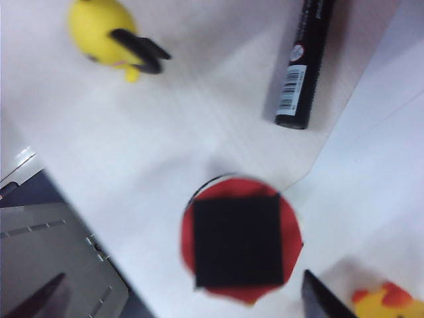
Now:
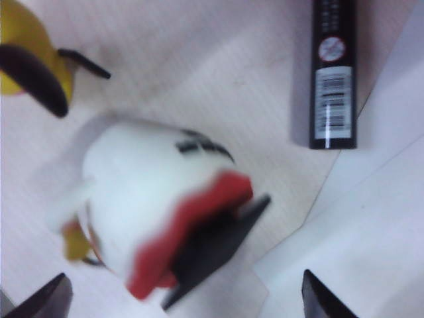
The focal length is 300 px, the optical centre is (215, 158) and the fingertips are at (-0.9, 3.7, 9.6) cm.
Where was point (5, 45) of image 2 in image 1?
[118, 28]
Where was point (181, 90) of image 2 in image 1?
[220, 69]
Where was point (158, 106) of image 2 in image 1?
[202, 82]
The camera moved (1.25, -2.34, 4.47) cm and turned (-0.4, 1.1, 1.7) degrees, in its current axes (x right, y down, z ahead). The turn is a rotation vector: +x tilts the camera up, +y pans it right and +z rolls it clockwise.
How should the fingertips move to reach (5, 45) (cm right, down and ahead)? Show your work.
In image 1: (118, 28)
Lens distortion: small
Corrected for the turn = (118, 28) rotated by (0.4, -1.1, -1.7) degrees = (107, 28)
Shift in x = 107 - 5 = 102 px
Pixels from centre = 107 - 215 = -108 px
Depth = (focal length × move right - pixels from centre × move ahead) / shift = (300 × 1.25 - (-108) × 4.47) / 102 = (375 - (-482.76)) / 102 = 857.76 / 102 = 8.4 cm
Right of the camera = (x - centre x) × depth / focal length = (5 - 215) × 8.4 / 300 = -5.9 cm
Down from the camera = (y - centre y) × depth / focal length = (45 - 158) × 8.4 / 300 = -3.2 cm
From the fingertips = (right, down, depth) - fingertips = (-5.9, -3.2, 8.4) - (-0.9, 3.7, 9.6) = (-5.0, -6.9, -1.2) cm
Between the fingers? no
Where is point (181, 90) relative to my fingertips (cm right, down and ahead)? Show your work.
In image 1: (220, 69)
Lens distortion: small
Corrected for the turn = (220, 69) rotated by (0.4, -1.1, -1.7) degrees = (212, 67)
Shift in x = 212 - 181 = 31 px
Pixels from centre = 212 - 215 = -3 px
Depth = (focal length × move right - pixels from centre × move ahead) / shift = (300 × 1.25 - (-3) × 4.47) / 31 = (375 - (-13.41)) / 31 = 388.41 / 31 = 12.5 cm
Right of the camera = (x - centre x) × depth / focal length = (181 - 215) × 12.5 / 300 = -1.4 cm
Down from the camera = (y - centre y) × depth / focal length = (90 - 158) × 12.5 / 300 = -2.8 cm
From the fingertips = (right, down, depth) - fingertips = (-1.4, -2.8, 12.5) - (-0.9, 3.7, 9.6) = (-0.5, -6.5, 2.9) cm
Between the fingers? no
